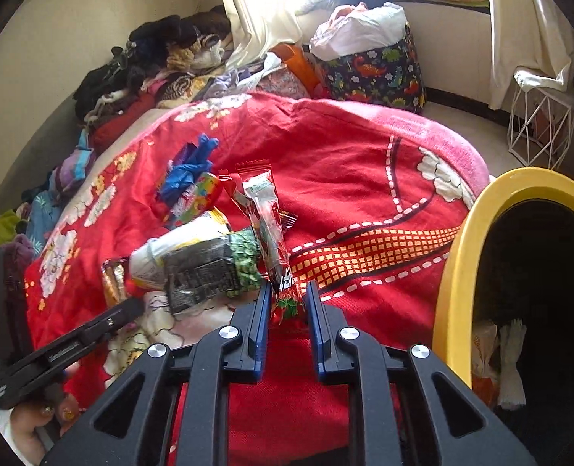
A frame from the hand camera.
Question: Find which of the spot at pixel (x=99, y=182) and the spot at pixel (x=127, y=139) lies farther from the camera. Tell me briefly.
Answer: The spot at pixel (x=127, y=139), by depth.

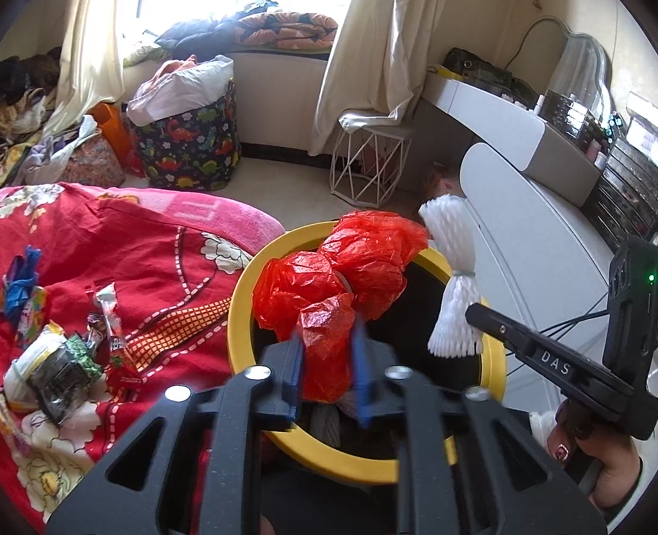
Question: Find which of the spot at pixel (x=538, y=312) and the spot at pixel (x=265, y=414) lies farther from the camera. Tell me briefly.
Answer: The spot at pixel (x=538, y=312), by depth.

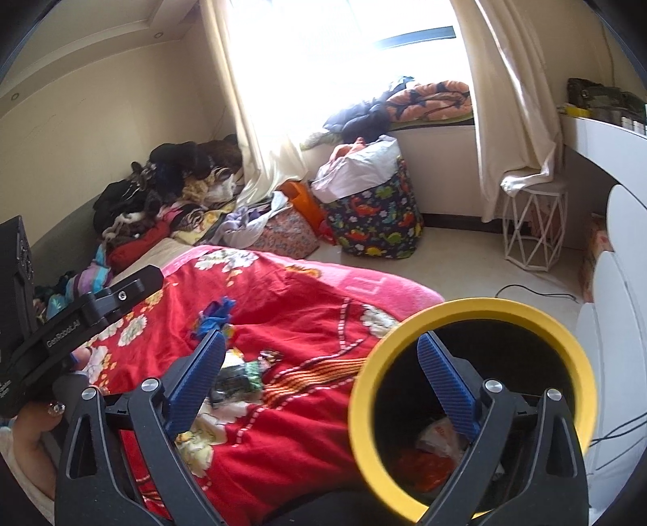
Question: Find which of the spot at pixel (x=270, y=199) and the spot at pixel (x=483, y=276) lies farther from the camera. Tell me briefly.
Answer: The spot at pixel (x=270, y=199), by depth.

